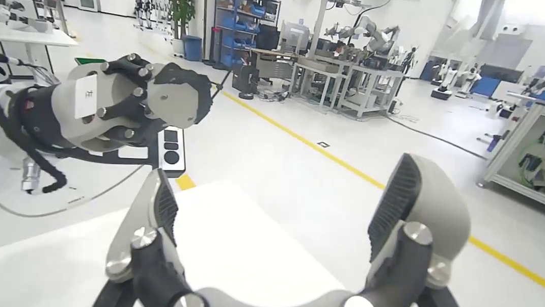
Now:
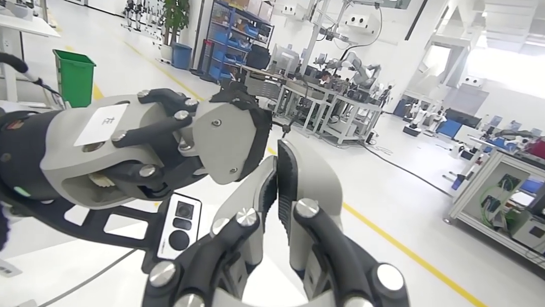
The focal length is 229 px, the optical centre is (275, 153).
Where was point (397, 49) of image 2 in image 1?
[419, 6]
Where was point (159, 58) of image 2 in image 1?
[172, 53]
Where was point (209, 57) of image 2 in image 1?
[219, 45]
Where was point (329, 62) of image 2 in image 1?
[341, 31]
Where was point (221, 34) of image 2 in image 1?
[228, 19]
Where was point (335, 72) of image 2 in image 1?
[349, 41]
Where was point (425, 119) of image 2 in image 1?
[456, 79]
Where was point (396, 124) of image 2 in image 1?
[423, 89]
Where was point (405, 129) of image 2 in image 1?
[433, 93]
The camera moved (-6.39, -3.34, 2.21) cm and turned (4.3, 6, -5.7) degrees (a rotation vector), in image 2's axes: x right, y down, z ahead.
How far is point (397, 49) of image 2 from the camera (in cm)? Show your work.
In image 1: (419, 6)
Lens distortion: small
Corrected for the turn = (419, 6) rotated by (-4.3, -6, 5.7) degrees = (394, 49)
Shift in x = 394 − 397 = -3 px, too small to triangulate
Depth by eye ≈ 571.1 cm
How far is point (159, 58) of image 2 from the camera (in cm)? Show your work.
In image 1: (172, 53)
Lens distortion: small
Corrected for the turn = (172, 53) rotated by (-4.3, -6, 5.7) degrees = (156, 57)
Shift in x = 156 − 159 = -3 px, too small to triangulate
Depth by eye ≈ 498.9 cm
